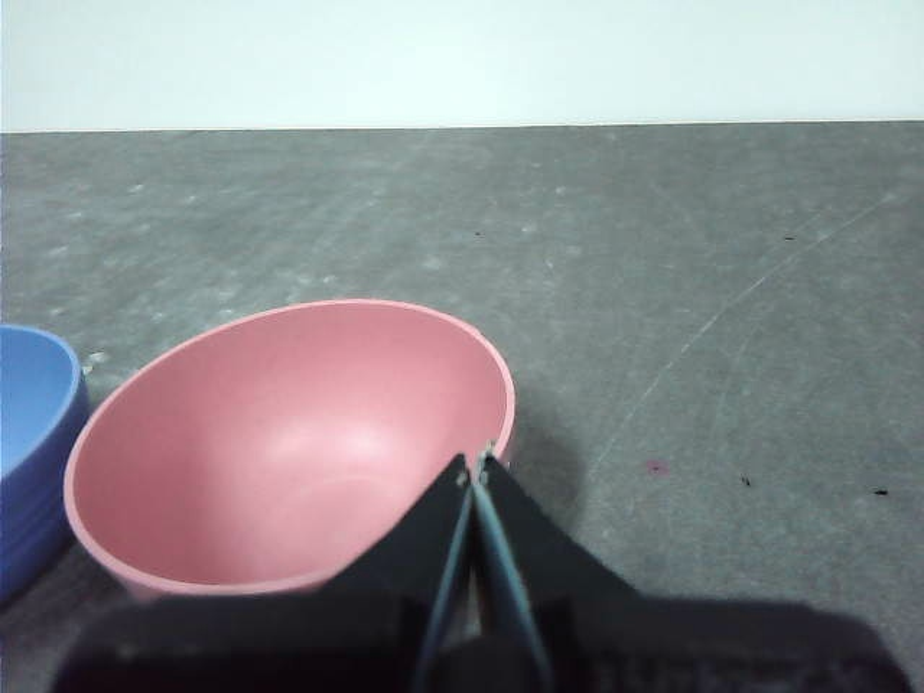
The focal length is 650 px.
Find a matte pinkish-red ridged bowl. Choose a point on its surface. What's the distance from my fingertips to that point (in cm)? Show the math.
Where the fingertips would meet: at (478, 500), depth ≈ 12.3 cm
Matte pinkish-red ridged bowl: at (282, 441), depth ≈ 29.2 cm
Ahead = object depth - fingertip depth = 29.2 - 12.3 = 16.9 cm
Right of the fingertips ≈ -8.7 cm
Down from the fingertips ≈ 1.4 cm
Total distance = sqrt(ahead^2 + right^2 + down^2) = sqrt(16.9^2 + (-8.7)^2 + 1.4^2) = 19.1 cm
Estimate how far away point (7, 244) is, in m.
0.553
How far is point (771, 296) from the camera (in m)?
0.401
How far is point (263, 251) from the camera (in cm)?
51.0
